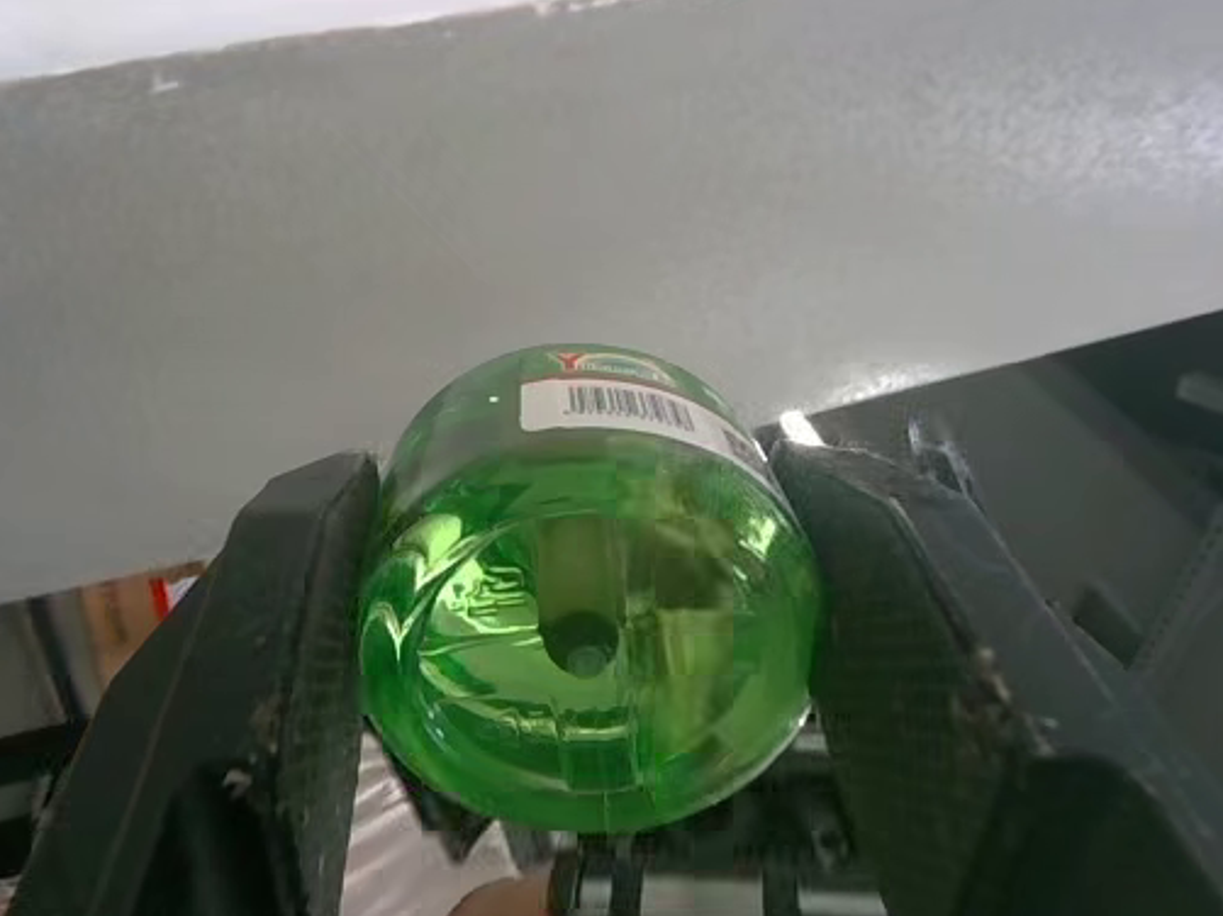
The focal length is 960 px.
**Question:** From this photo, how wide is the green bottle? (in mm) Roughly is fine. Just the number.
**Answer:** 40

